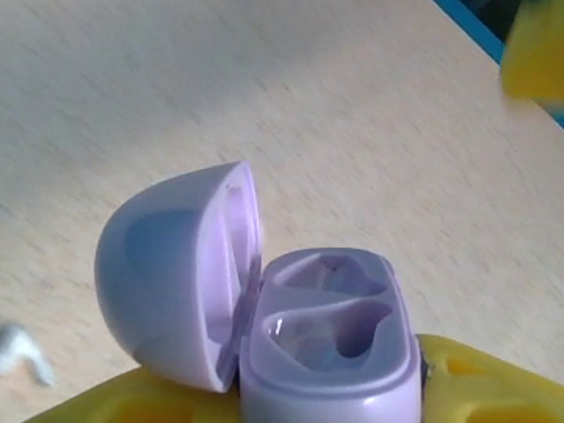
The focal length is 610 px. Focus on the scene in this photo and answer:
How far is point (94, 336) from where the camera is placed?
1.097 feet

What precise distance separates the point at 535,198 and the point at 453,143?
0.318 ft

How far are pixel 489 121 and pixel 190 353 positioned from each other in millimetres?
590

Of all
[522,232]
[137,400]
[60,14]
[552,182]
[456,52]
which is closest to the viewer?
[137,400]

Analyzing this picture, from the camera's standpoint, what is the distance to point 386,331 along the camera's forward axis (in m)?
0.072

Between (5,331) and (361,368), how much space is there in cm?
29.4

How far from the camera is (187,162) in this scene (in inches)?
16.40

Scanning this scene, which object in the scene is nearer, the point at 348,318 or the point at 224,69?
the point at 348,318

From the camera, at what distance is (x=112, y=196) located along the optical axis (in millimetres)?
379

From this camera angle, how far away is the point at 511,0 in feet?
2.275

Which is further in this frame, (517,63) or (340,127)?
(340,127)

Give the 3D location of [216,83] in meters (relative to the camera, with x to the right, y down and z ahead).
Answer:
(-0.049, -0.098, 0.465)

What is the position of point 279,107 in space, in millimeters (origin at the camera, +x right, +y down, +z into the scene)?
(-2, -83, 481)

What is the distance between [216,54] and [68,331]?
0.809 feet

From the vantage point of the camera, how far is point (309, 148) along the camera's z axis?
1.551 feet

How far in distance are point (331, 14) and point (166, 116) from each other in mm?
234

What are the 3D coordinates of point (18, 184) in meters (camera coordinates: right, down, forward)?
(-0.150, -0.016, 0.358)

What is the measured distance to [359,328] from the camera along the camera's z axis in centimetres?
7.8

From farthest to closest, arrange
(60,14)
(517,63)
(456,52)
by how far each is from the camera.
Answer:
(456,52) > (60,14) > (517,63)

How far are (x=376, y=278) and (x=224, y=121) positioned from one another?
1.233 ft

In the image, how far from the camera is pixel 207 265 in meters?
0.068

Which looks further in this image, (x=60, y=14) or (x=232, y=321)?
(x=60, y=14)

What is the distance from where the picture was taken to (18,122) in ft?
1.236
